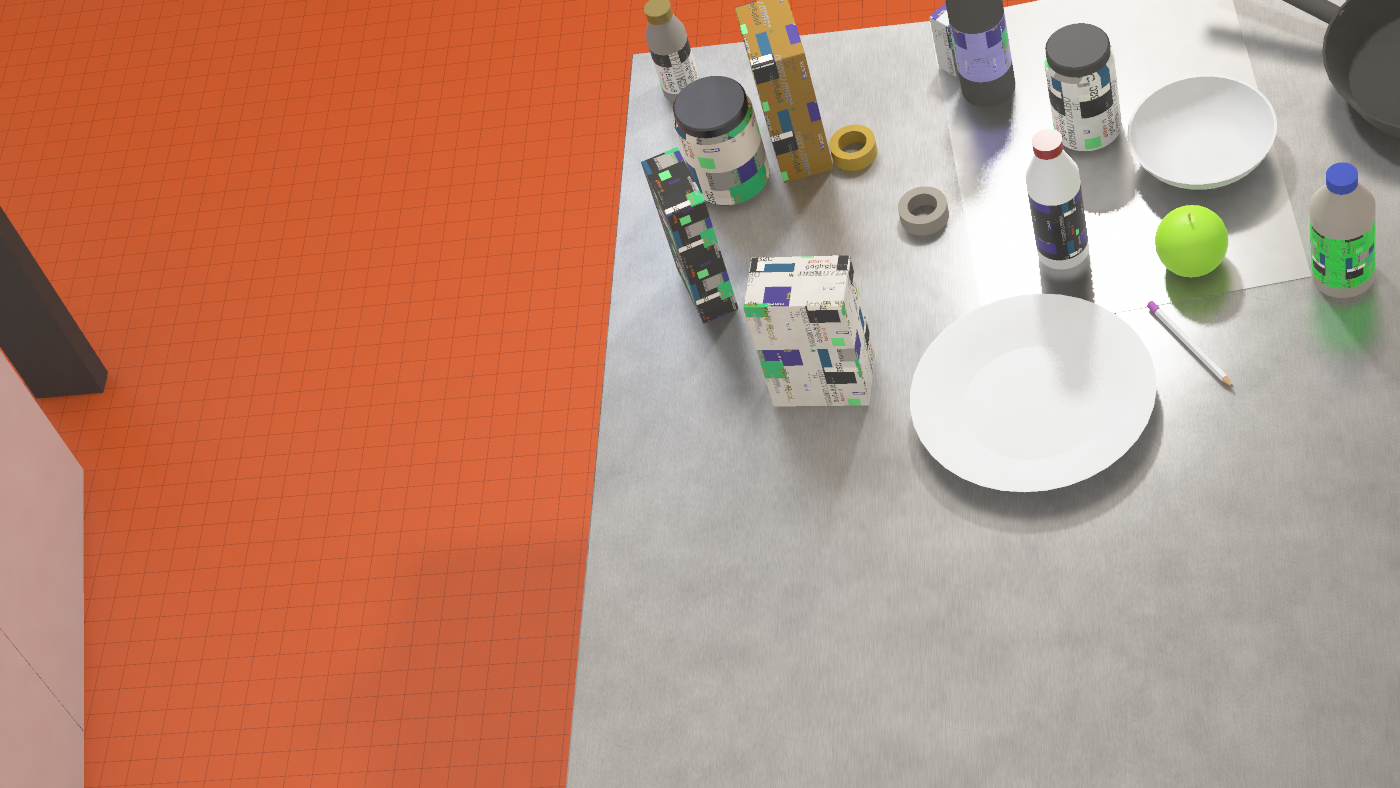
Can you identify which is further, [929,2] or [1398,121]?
[929,2]

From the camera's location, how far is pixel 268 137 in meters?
4.07

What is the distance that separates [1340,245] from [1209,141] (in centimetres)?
26.2

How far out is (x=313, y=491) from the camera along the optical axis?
142.37 inches

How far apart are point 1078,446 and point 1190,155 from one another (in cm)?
38.8

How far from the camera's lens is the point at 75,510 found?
11.955 feet

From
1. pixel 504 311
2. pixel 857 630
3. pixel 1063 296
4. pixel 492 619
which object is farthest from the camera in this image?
pixel 504 311

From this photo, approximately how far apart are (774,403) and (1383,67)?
751 millimetres

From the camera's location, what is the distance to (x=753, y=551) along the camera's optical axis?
252.2 cm

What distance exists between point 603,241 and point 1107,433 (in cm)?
141.4

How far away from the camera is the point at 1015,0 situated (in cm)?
390.4

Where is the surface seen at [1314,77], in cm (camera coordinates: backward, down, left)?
(-273.6, -33.9, -65.9)

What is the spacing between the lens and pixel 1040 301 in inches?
102.55

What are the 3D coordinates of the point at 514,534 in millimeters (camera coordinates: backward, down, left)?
(-3498, 193, 254)

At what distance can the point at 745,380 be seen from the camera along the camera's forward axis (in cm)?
265.2

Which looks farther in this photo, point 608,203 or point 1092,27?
point 608,203

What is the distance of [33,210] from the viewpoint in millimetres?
4079
